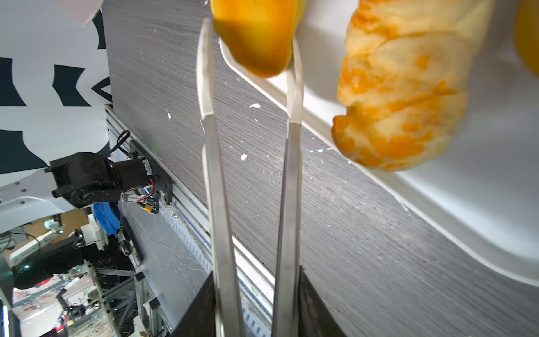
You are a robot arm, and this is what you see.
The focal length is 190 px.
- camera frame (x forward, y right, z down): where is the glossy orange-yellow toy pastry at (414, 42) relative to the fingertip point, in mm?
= (-9, 72, -104)
